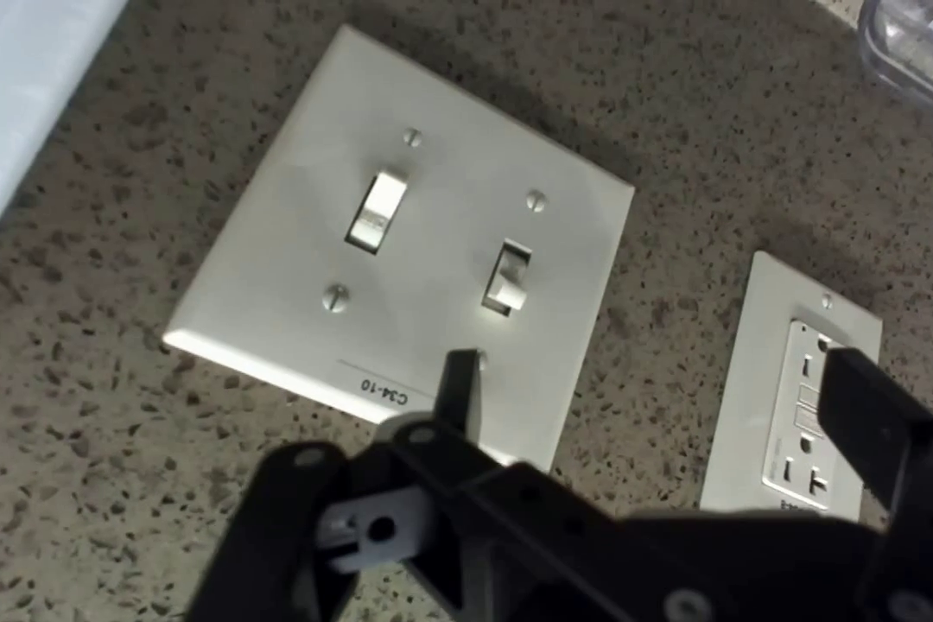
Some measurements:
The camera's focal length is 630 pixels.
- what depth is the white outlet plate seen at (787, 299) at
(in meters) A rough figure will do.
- around 0.25 m
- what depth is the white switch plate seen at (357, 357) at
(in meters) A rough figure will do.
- around 0.18 m
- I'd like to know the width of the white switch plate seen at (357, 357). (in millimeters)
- around 115 mm
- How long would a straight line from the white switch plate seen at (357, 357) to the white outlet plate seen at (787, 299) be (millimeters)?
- around 169 mm
